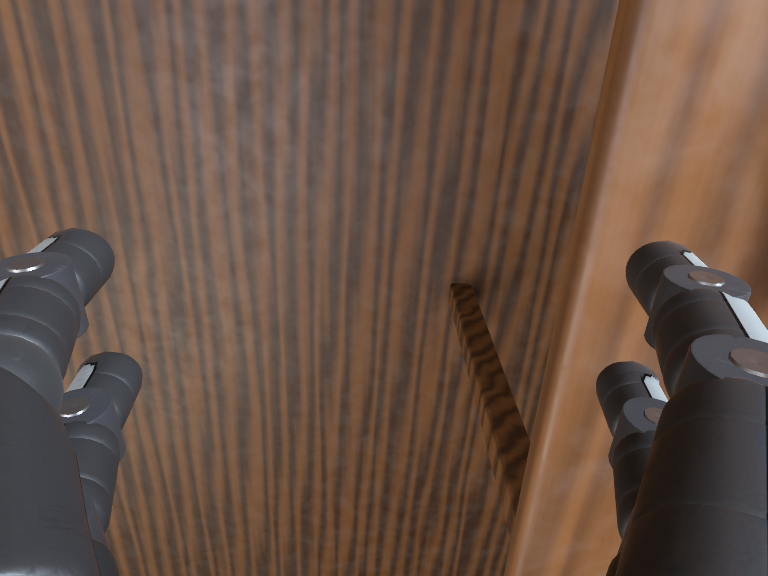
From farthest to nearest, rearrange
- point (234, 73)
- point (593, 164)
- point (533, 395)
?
1. point (533, 395)
2. point (234, 73)
3. point (593, 164)

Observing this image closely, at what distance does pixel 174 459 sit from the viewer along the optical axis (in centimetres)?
147.8

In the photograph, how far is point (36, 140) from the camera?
42.15 inches

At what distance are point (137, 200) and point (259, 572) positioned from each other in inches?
52.28

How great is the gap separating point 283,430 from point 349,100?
92.5 cm

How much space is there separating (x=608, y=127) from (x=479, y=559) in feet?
5.636

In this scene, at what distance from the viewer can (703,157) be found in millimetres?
320

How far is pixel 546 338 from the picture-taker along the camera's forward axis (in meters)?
1.294

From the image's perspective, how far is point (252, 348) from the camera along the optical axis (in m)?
1.306

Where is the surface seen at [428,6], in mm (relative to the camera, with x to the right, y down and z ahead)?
(87, -549, 961)

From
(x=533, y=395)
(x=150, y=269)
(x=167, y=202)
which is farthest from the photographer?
(x=533, y=395)

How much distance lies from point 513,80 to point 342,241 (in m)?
0.510

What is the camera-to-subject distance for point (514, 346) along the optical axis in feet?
4.280

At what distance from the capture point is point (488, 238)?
1.171 meters

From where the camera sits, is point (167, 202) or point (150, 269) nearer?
point (167, 202)

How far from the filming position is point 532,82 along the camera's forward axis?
102.1 cm

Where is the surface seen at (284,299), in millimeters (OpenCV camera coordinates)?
(-251, 29, 1242)

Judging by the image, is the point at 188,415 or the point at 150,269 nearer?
the point at 150,269

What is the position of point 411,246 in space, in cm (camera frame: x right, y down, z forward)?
(6.6, -9.9, 118.0)

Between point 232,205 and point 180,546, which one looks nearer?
point 232,205

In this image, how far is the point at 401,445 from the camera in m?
1.455

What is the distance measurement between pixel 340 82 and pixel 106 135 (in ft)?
1.711

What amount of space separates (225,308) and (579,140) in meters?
0.927
